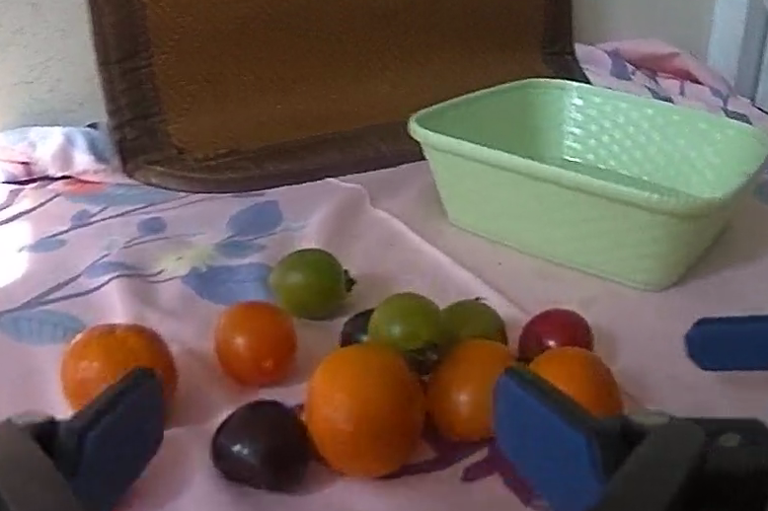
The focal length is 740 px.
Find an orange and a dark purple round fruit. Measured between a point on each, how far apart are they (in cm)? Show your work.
Orange: pixel (362, 393), depth ≈ 20.7 cm
Dark purple round fruit: pixel (259, 446), depth ≈ 20.7 cm
Gap in the image plane ≈ 3.4 cm
Depth gap = 20.7 - 20.7 = 0.0 cm
Distance = √(gap in the image plane² + depth gap²) = √(3.4² + 0.0²) = 3.4 cm
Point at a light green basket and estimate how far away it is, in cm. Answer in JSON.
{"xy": [555, 175], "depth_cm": 30.9}
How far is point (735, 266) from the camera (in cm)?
34.2
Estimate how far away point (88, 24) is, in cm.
45.8
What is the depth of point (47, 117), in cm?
47.2
